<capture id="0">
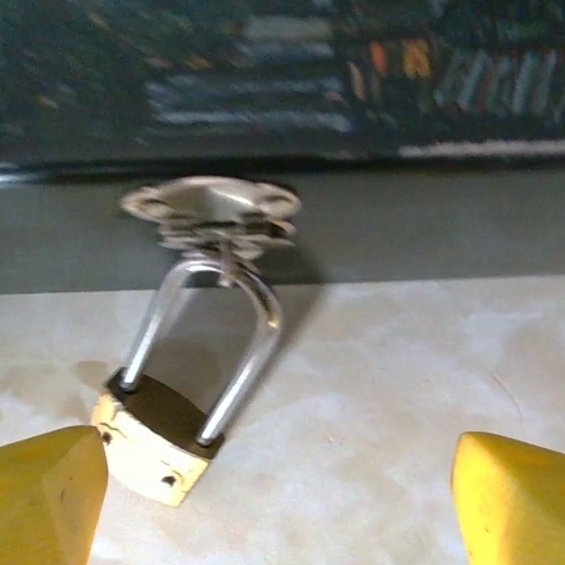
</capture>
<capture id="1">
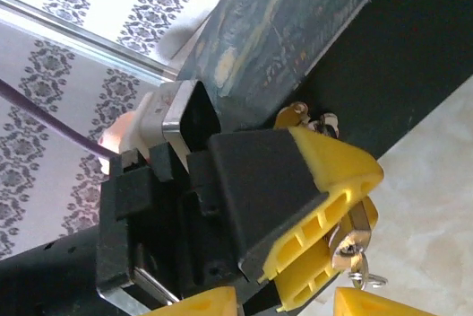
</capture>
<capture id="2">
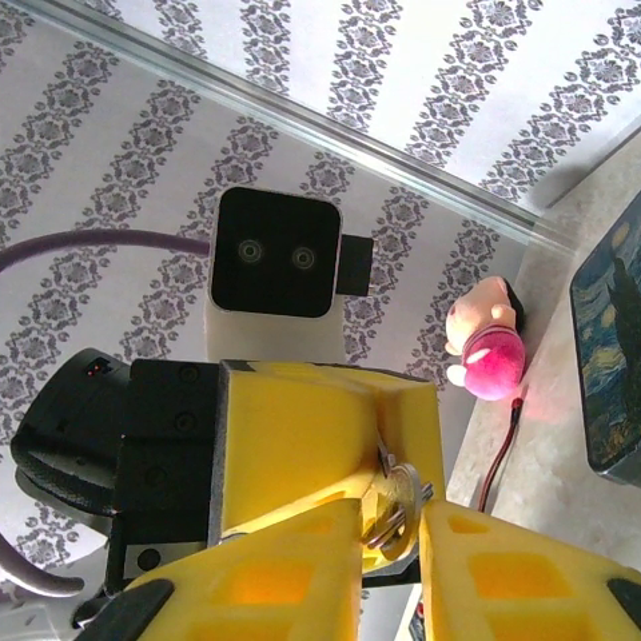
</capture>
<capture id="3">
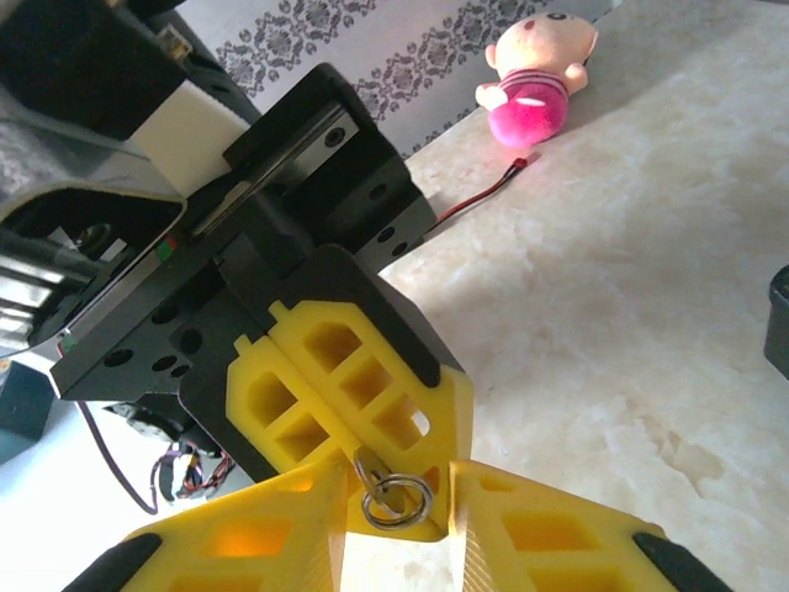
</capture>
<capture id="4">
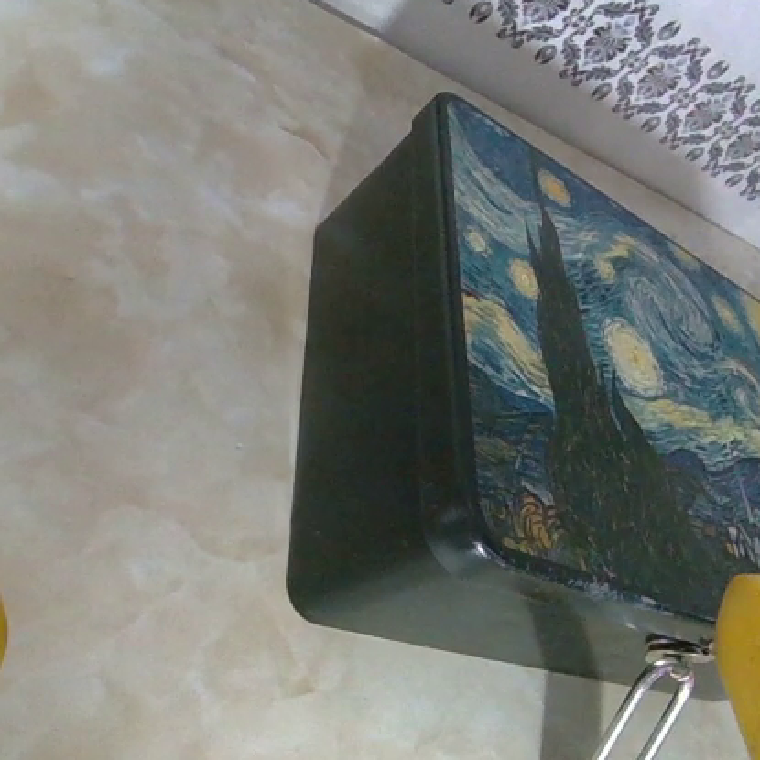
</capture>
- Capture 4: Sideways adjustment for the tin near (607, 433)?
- 7.7 cm to the right
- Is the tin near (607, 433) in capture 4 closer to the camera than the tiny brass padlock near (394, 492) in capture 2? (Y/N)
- N
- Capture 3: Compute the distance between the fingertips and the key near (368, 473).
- 1.3 cm
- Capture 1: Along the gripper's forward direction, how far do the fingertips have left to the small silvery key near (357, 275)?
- 4.8 cm
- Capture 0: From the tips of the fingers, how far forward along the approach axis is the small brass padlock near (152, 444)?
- 1.4 cm
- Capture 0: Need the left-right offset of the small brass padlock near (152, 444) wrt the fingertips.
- 2.8 cm to the left
